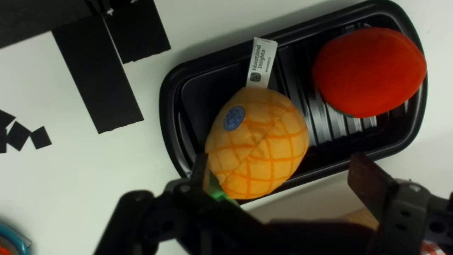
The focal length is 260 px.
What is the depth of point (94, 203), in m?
0.297
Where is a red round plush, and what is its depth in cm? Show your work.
Location: (370, 66)
Endpoints: (354, 31), (385, 111)
Size in the image = sqrt((385 - 354)^2 + (111 - 31)^2) = 86 px
Physical size ≈ 7.0 cm
Depth = focal length * physical size / size in the image = 260 * 7.0 / 86 = 21.2 cm
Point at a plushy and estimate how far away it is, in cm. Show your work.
Location: (257, 141)
Endpoints: (213, 174), (296, 108)
Size in the image = sqrt((296 - 213)^2 + (174 - 108)^2) = 106 px
Physical size ≈ 9.1 cm
Depth = focal length * physical size / size in the image = 260 * 9.1 / 106 = 22.3 cm
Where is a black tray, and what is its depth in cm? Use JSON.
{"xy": [203, 81], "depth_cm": 25.6}
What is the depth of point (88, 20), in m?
0.242
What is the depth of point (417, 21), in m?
0.263
